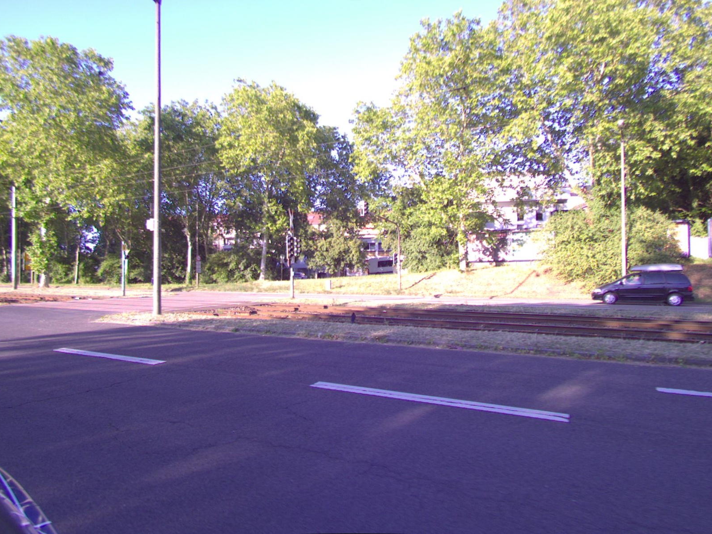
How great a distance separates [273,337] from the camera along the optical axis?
33.8 ft

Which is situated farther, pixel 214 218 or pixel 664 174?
pixel 214 218

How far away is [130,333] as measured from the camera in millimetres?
11158

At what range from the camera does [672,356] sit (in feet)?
22.9

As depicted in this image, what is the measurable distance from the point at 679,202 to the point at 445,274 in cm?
2171

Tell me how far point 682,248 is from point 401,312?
76.0 feet

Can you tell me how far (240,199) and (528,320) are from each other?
5112 cm

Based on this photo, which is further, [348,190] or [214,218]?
[214,218]

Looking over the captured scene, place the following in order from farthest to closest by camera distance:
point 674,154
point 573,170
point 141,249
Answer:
1. point 141,249
2. point 573,170
3. point 674,154

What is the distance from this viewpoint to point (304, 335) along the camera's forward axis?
10.1 meters

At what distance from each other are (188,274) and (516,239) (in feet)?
113

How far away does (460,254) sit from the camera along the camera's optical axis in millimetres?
35311

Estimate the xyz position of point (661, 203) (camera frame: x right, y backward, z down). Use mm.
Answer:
(25322, -36616, -5100)

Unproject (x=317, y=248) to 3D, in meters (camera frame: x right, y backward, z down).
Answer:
(-4.01, -45.97, -1.82)

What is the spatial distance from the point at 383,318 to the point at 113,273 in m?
58.6

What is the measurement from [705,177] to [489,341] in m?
40.4

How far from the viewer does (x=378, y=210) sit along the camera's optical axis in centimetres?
4326

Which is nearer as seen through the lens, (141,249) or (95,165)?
(95,165)

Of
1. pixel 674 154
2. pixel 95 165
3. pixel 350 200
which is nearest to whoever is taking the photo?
pixel 674 154

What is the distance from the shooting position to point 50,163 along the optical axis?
117ft

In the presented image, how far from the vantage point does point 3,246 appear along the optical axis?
6928 centimetres

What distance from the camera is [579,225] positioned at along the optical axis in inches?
1193

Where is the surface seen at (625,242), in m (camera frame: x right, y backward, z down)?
(17.49, -28.72, -1.55)
